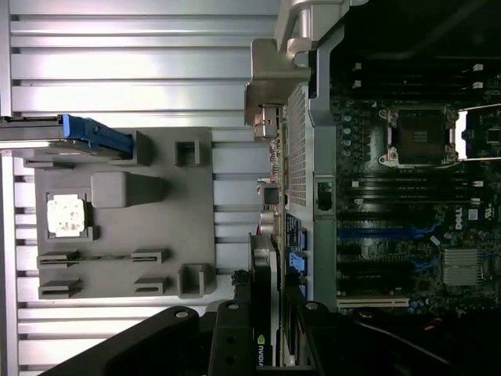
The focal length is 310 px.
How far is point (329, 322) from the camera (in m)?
0.099
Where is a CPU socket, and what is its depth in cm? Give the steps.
Pixel: (419, 137)
Endpoints: (387, 137), (454, 137)
Apparent size = 454 - 387 = 67 px
True size ~ 8.2 cm
Depth = focal length * true size / apparent size = 310 * 8.2 / 67 = 37.9 cm
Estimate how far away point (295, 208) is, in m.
0.293
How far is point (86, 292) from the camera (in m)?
0.379
